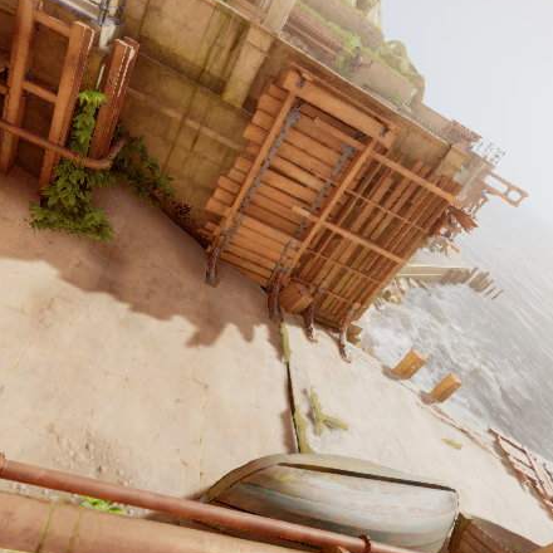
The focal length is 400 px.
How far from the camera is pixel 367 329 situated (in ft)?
63.6

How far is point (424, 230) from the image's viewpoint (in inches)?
419

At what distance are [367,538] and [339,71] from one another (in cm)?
2726

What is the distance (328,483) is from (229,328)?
3.83m

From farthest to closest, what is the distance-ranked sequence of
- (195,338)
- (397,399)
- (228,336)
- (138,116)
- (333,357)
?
(397,399), (333,357), (138,116), (228,336), (195,338)

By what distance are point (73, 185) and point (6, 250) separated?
1740 mm

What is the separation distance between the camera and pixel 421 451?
1018cm

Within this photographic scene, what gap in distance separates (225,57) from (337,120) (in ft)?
8.74

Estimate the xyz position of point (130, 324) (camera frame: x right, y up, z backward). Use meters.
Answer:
(-2.56, -0.86, -6.75)

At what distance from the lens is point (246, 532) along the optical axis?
471 cm

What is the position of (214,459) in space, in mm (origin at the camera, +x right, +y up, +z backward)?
(-925, -2709, -5670)

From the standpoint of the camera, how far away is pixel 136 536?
3263 mm

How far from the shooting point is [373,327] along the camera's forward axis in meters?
19.9

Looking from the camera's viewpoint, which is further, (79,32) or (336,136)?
(336,136)

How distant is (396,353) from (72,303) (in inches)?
661

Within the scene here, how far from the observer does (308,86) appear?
8.32 metres

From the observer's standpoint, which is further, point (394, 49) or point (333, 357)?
point (394, 49)

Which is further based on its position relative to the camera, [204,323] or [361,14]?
[361,14]

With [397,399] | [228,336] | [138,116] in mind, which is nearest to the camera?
[228,336]

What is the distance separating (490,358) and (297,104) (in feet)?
82.1

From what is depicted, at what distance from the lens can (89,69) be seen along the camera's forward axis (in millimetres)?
6532

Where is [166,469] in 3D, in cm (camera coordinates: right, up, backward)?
(-149, -262, -514)

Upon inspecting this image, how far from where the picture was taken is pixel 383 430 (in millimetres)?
9611
